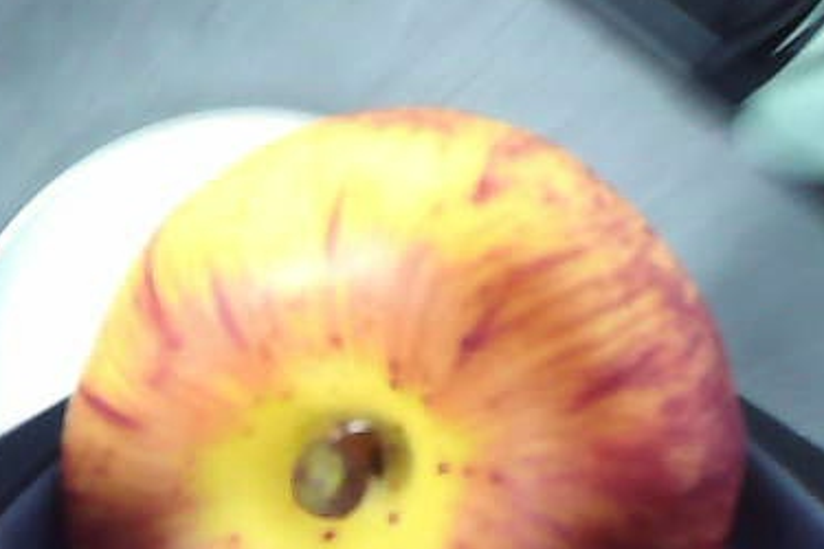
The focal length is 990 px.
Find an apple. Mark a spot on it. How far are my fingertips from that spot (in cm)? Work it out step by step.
Where the fingertips would meet: pixel (423, 385), depth: about 13.4 cm
Apple: pixel (403, 394), depth: about 8.3 cm
Ahead = object depth - fingertip depth = 8.3 - 13.4 = -5.1 cm
Right of the fingertips: about -0.2 cm
Down from the fingertips: about -0.9 cm
Distance = sqrt(ahead^2 + right^2 + down^2) = sqrt((-5.1)^2 + (-0.2)^2 + (-0.9)^2) = 5.2 cm
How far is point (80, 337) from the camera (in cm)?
37.0
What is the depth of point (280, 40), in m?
0.410
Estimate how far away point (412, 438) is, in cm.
8.3
